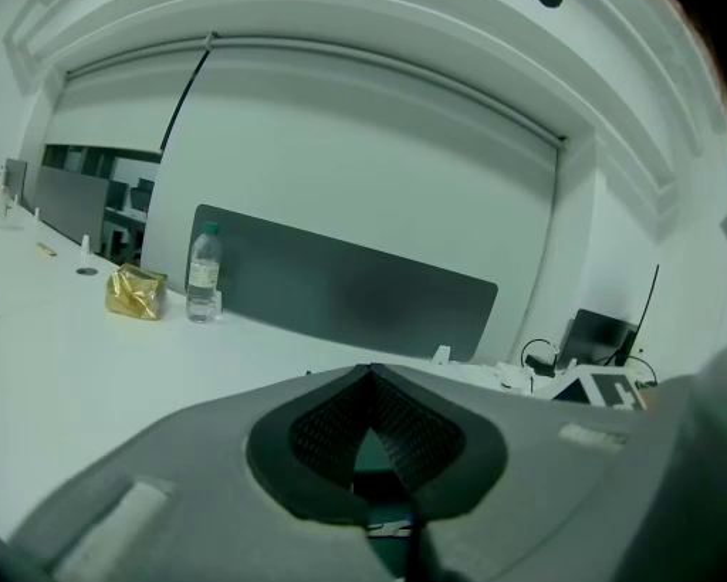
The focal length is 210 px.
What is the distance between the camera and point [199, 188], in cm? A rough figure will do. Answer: 66 cm
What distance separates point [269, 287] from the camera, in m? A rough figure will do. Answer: 0.50 m
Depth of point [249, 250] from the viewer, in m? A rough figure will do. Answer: 0.47 m
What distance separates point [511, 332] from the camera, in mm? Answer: 875 mm
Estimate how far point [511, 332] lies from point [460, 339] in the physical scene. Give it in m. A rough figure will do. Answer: 0.53 m
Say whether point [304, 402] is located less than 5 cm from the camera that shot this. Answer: no
